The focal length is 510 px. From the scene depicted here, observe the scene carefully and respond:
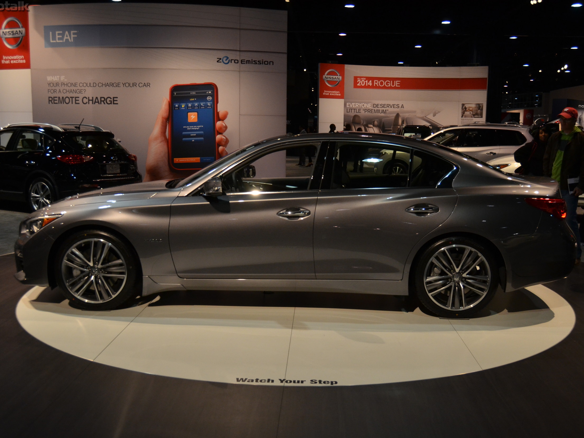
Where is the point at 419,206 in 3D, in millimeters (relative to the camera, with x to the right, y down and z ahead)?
(954, -96, 3802)

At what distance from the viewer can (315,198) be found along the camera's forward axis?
3845 mm

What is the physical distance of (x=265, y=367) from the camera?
314 centimetres

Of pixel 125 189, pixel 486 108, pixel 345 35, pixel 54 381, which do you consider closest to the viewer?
pixel 54 381

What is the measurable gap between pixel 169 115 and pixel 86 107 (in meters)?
1.80

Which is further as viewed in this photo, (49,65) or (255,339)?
(49,65)

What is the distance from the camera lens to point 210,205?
12.8 ft

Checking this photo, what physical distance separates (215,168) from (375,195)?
1.26 meters

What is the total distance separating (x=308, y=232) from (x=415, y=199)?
842 mm

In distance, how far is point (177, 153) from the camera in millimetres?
10769

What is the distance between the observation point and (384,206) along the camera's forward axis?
3799 mm

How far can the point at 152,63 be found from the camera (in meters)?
10.7

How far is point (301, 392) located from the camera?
284 centimetres

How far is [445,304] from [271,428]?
1997 millimetres

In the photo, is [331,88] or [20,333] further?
[331,88]

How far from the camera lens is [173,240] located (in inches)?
153

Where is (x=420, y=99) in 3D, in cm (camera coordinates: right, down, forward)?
(515, -477, 2037)

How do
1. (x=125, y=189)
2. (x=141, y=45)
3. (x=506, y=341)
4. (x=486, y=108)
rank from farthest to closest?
1. (x=486, y=108)
2. (x=141, y=45)
3. (x=125, y=189)
4. (x=506, y=341)

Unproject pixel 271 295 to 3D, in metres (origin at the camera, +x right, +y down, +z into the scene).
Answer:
(-0.19, 0.69, 4.62)

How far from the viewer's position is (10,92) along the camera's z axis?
1126cm

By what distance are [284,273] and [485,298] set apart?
1.57 meters

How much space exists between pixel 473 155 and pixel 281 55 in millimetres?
4807

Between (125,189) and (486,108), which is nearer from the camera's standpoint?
(125,189)
